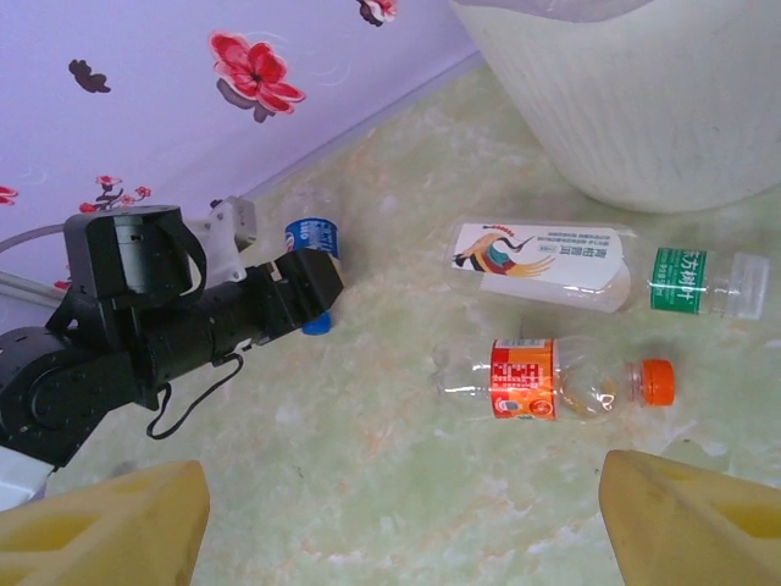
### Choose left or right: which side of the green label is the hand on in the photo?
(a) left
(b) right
(a)

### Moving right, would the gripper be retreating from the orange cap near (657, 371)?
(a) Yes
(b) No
(b)

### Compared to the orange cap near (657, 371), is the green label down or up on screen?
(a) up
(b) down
(a)

